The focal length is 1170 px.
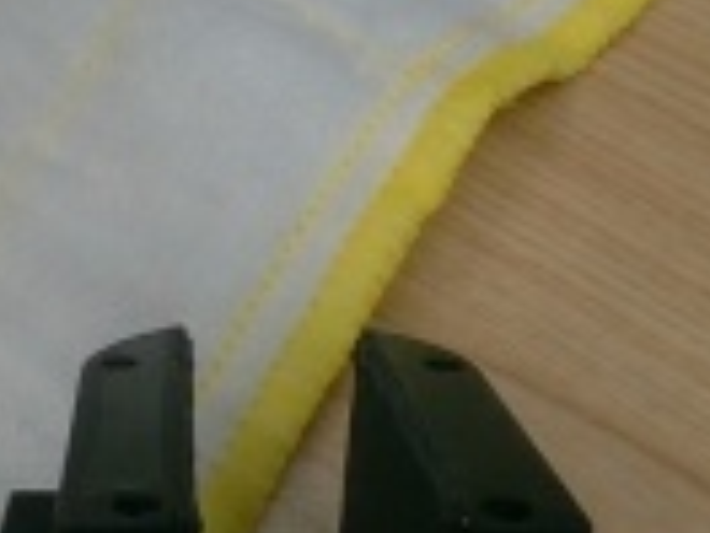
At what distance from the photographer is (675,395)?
0.453ft

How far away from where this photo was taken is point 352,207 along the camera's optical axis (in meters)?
0.140

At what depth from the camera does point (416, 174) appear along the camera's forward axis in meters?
0.143

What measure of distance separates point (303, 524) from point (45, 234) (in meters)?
0.048

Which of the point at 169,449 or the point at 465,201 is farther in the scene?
the point at 465,201

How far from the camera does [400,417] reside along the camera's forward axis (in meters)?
0.084

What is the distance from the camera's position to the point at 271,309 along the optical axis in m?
0.133

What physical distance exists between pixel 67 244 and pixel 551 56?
69 mm

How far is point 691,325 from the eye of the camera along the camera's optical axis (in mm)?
144

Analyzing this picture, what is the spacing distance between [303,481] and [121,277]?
0.115 ft

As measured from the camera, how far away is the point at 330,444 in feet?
0.392

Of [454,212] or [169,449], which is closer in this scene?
[169,449]

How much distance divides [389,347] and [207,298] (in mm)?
44

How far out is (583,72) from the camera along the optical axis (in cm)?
16.6

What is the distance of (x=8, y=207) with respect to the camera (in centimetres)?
13.7

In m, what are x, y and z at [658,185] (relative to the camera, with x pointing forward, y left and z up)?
(0.156, -0.037, 0.010)

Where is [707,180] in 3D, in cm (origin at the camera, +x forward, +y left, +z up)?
(15.8, -4.3, 1.0)

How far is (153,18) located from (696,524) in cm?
9.0

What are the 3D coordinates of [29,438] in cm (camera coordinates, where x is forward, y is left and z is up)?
(11.9, 3.4, -1.8)

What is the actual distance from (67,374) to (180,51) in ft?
0.158
